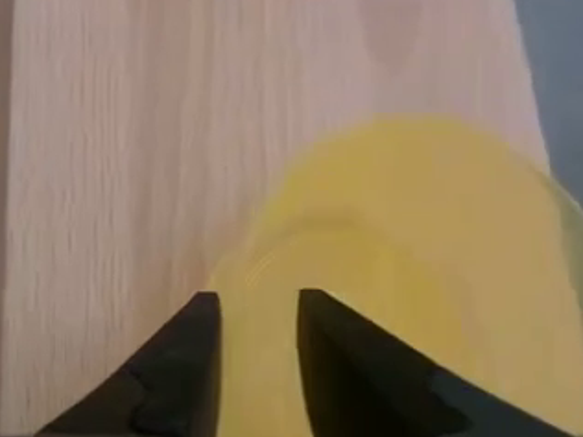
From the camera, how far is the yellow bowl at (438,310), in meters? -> roughly 0.178 meters
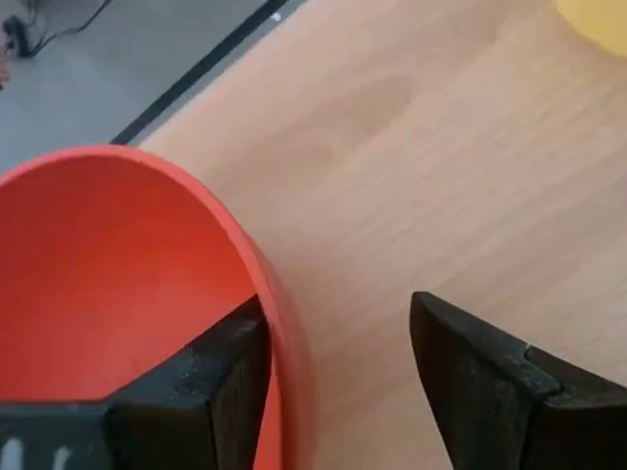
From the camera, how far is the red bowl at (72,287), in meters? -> roughly 0.157 meters
